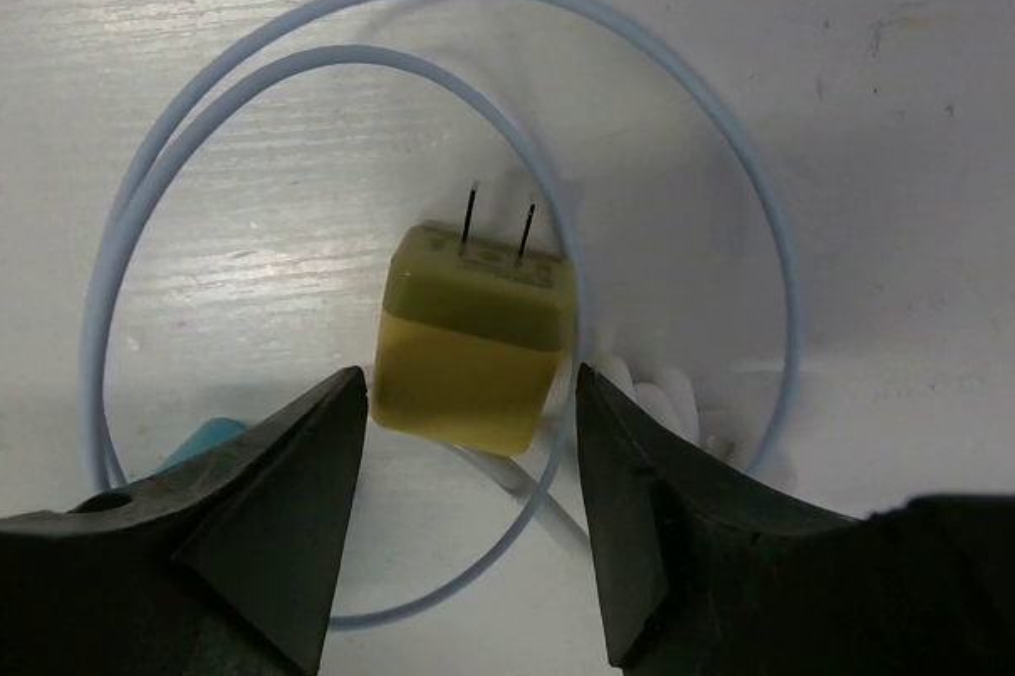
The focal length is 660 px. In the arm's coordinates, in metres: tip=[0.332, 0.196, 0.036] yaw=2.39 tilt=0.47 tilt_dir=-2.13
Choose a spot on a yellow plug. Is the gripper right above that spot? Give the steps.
Yellow plug: pixel (475, 311)
Spot straight below the gripper: (468, 382)
Gap right in the image ≈ 0.002 m
Gap up in the image ≈ 0.018 m
Image right, in the arm's axes = (cos(yaw), sin(yaw)) = (cos(2.39), sin(2.39)) = (-0.731, 0.683)
Image up, in the arm's axes = (-sin(yaw), cos(yaw)) = (-0.683, -0.731)
Move = gap right * image right + gap up * image up = 0.002 * (-0.731, 0.683) + 0.018 * (-0.683, -0.731) = (-0.014, -0.012) m
Goal = tip + move = (0.332, 0.196) + (-0.014, -0.012) = (0.318, 0.184) m
Distance to move = sqrt((-0.014)^2 + (-0.012)^2) = 0.018 m
Lined up (within 0.02 m)? 0.018 < 0.02, so yes
